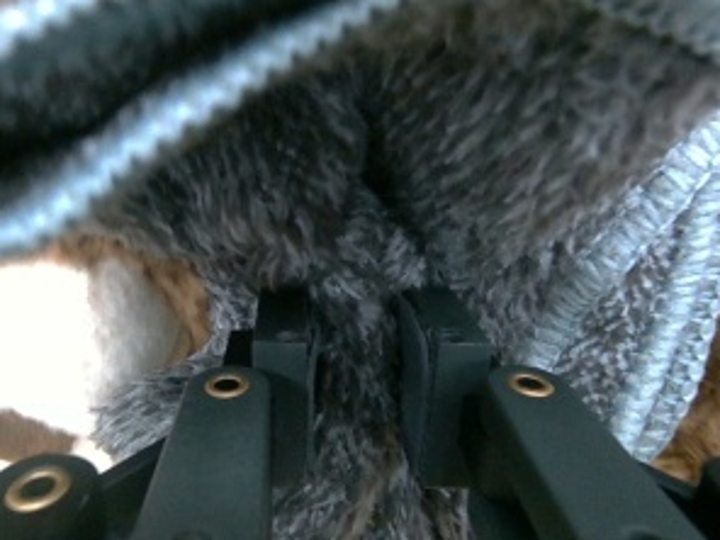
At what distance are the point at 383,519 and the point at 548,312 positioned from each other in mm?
51

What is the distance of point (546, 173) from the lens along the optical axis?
0.089 meters

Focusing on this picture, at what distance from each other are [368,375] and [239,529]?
43mm

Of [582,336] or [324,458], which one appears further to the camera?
[582,336]

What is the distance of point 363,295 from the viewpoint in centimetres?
9.1

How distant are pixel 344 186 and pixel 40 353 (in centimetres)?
7.5

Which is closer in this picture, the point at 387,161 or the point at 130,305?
the point at 387,161

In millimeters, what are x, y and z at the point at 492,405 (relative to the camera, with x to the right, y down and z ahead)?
(17, 17, 71)

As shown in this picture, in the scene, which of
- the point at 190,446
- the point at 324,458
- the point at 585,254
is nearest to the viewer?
the point at 190,446

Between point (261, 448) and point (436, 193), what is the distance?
1.99 inches

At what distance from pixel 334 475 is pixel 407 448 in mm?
13

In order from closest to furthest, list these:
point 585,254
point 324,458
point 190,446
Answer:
point 190,446, point 324,458, point 585,254

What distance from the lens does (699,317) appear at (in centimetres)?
11.8

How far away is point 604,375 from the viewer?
115 mm

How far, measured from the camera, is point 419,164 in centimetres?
8.8

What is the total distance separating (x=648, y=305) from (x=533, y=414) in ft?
0.200

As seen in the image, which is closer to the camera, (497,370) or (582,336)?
(497,370)

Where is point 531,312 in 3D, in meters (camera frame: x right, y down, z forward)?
(0.033, 0.008, 0.107)

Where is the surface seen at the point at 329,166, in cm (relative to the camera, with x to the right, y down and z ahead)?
(-0.5, -1.7, 8.5)

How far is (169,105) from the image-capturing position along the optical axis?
0.063 m

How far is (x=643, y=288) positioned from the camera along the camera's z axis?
0.373 feet

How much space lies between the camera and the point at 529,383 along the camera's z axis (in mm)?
75

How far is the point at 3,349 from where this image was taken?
0.106m
